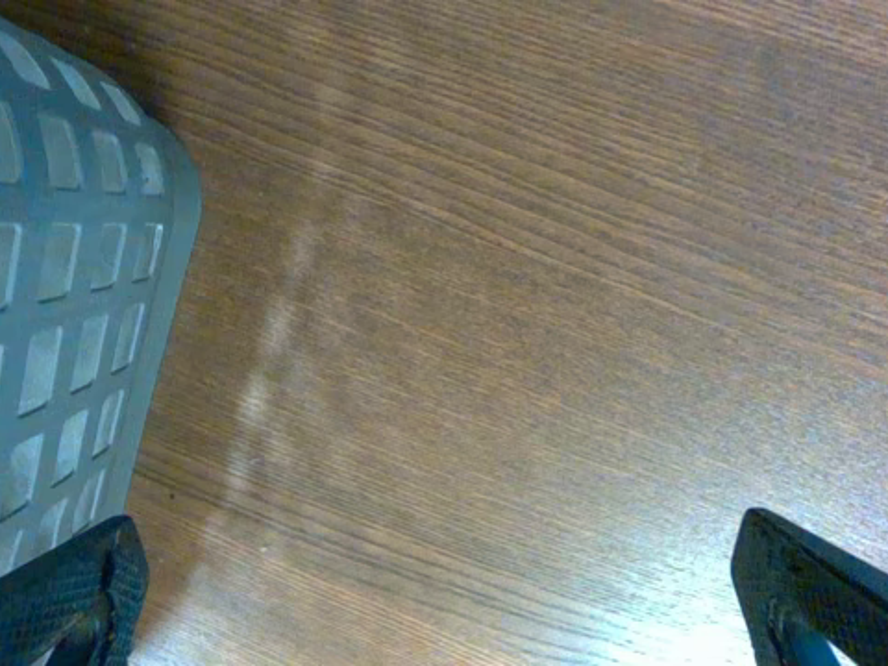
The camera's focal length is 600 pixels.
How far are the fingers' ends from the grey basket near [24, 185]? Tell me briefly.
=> About 6 inches straight-line.
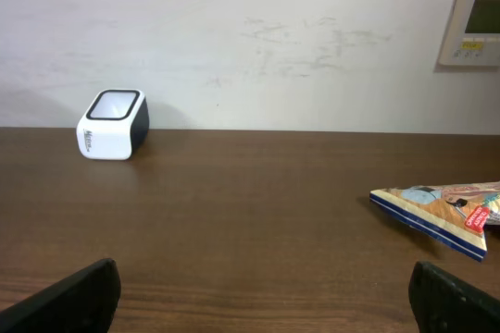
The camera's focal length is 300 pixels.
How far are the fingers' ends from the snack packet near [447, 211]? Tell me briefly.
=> About 11 inches straight-line.
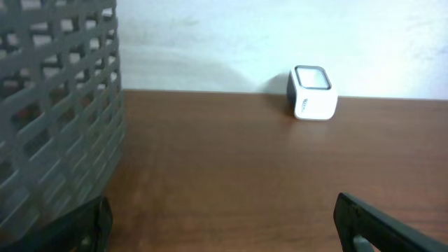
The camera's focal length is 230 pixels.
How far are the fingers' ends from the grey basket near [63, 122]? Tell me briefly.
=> About 7 inches straight-line.
